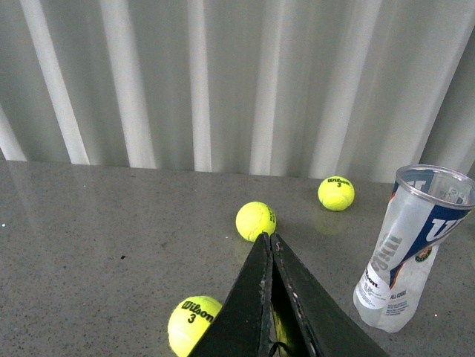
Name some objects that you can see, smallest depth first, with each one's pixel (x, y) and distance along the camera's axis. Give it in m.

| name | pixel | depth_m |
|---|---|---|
| yellow tennis ball | [193, 315] | 0.310 |
| yellow tennis ball | [254, 219] | 0.473 |
| yellow tennis ball | [335, 193] | 0.571 |

